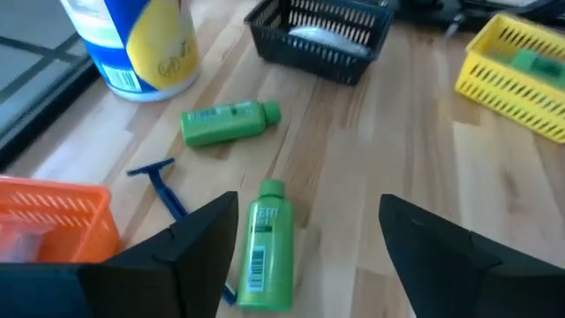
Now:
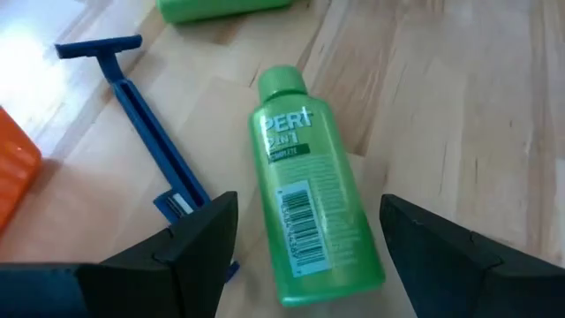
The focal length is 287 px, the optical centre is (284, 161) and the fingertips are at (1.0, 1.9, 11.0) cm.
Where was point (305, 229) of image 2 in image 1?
[257, 270]
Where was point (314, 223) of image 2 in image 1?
[262, 268]
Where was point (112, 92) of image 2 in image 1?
[156, 194]
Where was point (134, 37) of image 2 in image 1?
[169, 160]
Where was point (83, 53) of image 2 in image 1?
[140, 172]
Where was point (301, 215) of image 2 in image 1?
[257, 262]
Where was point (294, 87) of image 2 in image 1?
[276, 193]
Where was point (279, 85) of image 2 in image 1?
[269, 190]
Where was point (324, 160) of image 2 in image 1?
[276, 236]
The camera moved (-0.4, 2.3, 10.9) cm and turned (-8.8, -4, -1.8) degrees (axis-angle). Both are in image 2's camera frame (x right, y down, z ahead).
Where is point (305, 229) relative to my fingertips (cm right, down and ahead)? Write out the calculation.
Match in image 1: (257, 270)
Lens distortion: too large to triangulate
Depth by eye ≈ 9.7 cm
Right of the camera = (x − centre x) × depth ÷ focal length = (305 − 284) × 9.7 ÷ 287 = 0.7 cm
Down from the camera = (y − centre y) × depth ÷ focal length = (229 − 161) × 9.7 ÷ 287 = 2.3 cm
Offset = (right, down, depth) − fingertips = (0.7, 2.3, 9.7) − (1.0, 1.9, 11.0) = (-0.3, 0.4, -1.3) cm
Between the fingers? yes
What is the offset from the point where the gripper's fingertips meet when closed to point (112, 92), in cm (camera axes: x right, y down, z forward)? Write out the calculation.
Match in image 1: (156, 194)
Lens distortion: small
Corrected for the turn = (156, 194) rotated by (8.8, 4, 1.8) degrees = (180, 146)
Parallax in x = 180 − 112 = 68 px
Pixels from centre = 180 − 284 = -104 px
Depth = (focal length × move right − pixels from centre × move ahead) ÷ parallax = (287 × (-0.4) − (-104) × 10.9) ÷ 68 = (-114.8 − (-1133.6)) ÷ 68 = 1018.8 ÷ 68 = 15.0 cm
Right of the camera = (x − centre x) × depth ÷ focal length = (112 − 284) × 15.0 ÷ 287 = -9.0 cm
Down from the camera = (y − centre y) × depth ÷ focal length = (92 − 161) × 15.0 ÷ 287 = -3.6 cm
Offset = (right, down, depth) − fingertips = (-9.0, -3.6, 15.0) − (1.0, 1.9, 11.0) = (-10.0, -5.5, 4.0) cm
Between the fingers? no
